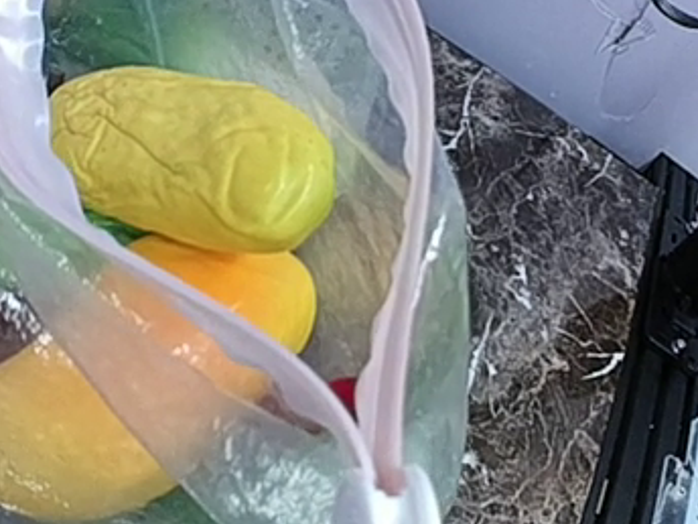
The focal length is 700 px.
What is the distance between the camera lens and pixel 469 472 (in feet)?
1.384

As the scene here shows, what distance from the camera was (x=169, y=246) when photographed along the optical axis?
0.641 feet

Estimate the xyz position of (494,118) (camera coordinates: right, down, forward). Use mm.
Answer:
(142, -139, 663)

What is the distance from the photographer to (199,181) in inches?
6.95

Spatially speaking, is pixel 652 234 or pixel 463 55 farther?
pixel 463 55

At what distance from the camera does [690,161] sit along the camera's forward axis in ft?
2.489

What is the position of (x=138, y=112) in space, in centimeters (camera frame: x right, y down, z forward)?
(-6.0, -4.2, 19.0)

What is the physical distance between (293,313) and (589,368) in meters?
0.374

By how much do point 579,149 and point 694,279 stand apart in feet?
0.629

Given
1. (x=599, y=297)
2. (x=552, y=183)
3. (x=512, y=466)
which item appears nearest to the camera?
(x=512, y=466)

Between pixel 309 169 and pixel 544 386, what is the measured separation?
0.364 meters

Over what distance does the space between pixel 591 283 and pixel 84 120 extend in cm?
47.5

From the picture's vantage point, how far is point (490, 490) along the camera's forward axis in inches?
16.45

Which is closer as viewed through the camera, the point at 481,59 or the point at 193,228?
the point at 193,228

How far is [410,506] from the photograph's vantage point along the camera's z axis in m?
0.082

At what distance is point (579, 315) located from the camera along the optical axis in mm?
542

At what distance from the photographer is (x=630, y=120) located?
76.3 centimetres

